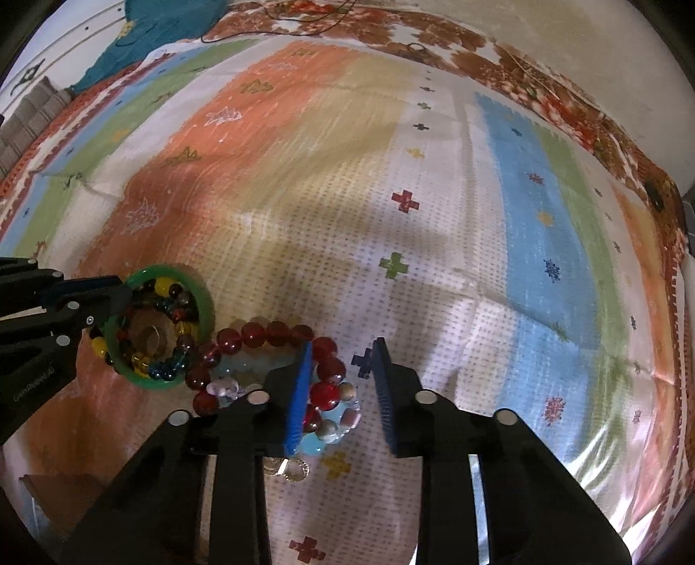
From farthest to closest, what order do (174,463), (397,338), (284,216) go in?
(284,216), (397,338), (174,463)

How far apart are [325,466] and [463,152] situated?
270 mm

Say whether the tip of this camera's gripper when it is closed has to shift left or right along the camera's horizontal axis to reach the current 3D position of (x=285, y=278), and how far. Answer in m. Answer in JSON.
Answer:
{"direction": "left", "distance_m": 0.036}

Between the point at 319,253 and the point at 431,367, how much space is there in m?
0.090

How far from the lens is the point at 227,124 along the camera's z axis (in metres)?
0.201

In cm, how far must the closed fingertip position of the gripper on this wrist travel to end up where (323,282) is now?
4.4

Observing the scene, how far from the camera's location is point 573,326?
0.514 ft

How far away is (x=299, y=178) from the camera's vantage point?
176 millimetres

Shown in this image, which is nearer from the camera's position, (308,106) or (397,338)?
(397,338)

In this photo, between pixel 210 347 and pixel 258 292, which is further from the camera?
pixel 258 292

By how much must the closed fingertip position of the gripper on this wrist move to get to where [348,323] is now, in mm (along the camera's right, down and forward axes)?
(0, -16, 11)

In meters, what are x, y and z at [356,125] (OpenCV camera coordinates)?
(0.009, -0.145, 0.213)

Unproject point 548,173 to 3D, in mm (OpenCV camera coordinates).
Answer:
(255, -140, 244)

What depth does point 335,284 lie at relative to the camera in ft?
0.482

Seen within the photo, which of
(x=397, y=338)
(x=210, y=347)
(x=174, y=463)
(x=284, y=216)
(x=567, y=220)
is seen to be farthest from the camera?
(x=567, y=220)

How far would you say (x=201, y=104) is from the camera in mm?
213

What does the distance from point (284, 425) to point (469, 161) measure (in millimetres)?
249

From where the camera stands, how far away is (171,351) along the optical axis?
0.125 metres

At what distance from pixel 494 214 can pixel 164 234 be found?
0.249m

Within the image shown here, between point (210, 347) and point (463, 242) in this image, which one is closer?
point (210, 347)

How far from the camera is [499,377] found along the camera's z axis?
0.433ft

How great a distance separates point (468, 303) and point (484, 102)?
1.174 ft

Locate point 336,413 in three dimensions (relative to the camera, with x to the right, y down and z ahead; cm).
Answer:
(-0.4, 5.7, 10.8)

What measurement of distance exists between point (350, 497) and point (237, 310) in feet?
0.383

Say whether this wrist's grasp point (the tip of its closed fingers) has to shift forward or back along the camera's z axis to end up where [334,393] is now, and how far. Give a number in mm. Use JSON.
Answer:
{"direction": "back", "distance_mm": 21}

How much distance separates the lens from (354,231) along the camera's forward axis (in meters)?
0.160

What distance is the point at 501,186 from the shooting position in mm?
205
